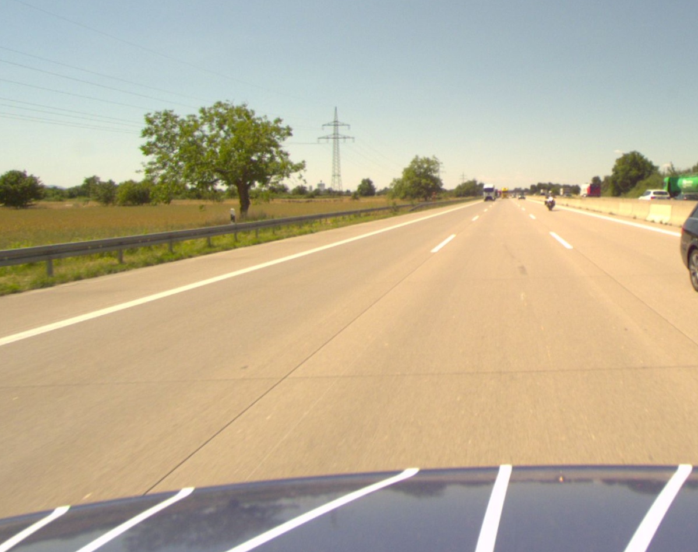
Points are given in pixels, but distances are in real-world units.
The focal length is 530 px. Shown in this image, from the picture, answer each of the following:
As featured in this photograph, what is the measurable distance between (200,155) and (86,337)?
3030 centimetres

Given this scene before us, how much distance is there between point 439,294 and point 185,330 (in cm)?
361

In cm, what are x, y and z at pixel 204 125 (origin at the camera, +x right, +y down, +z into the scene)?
(-931, -1039, 3969)

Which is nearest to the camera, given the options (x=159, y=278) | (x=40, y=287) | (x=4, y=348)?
(x=4, y=348)

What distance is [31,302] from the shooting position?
11409mm

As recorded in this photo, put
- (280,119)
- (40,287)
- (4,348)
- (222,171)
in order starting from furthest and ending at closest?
(222,171) → (280,119) → (40,287) → (4,348)

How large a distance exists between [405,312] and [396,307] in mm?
417

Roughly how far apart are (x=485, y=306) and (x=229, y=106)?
36461mm

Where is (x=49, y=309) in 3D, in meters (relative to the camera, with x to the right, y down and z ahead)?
(-4.56, 0.44, 10.56)

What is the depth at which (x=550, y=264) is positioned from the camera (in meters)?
11.2

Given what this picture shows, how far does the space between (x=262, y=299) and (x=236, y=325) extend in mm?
1799

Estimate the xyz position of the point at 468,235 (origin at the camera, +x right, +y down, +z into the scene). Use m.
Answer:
(4.67, -1.49, 20.31)

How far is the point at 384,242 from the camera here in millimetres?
19333

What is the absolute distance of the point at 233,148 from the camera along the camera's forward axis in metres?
36.1

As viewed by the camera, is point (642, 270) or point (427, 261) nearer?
point (642, 270)

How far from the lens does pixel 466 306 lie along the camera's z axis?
778cm

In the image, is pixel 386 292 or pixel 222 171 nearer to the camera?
pixel 386 292

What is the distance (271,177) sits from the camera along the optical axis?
4088 cm

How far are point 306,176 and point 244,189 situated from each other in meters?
5.82

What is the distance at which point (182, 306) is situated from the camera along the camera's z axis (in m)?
9.79

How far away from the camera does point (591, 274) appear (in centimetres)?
963

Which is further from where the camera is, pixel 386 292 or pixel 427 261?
pixel 427 261

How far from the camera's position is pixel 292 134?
36373 mm
